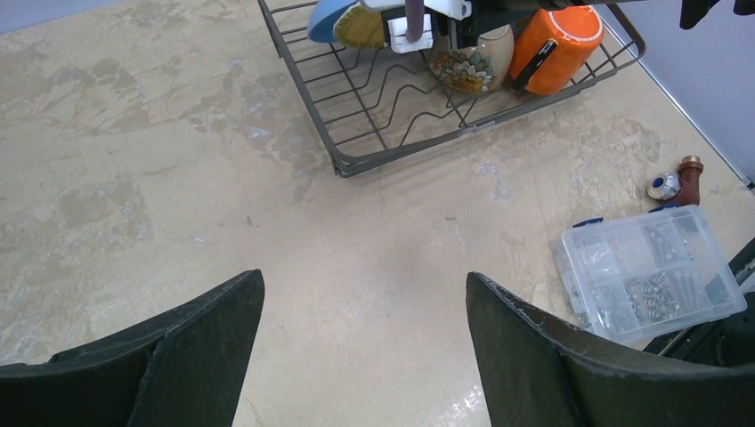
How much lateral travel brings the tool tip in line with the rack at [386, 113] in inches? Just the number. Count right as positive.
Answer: +0.5
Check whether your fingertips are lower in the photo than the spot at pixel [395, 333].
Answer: no
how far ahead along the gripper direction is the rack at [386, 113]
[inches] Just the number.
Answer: 13.4
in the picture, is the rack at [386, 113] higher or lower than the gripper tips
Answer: higher
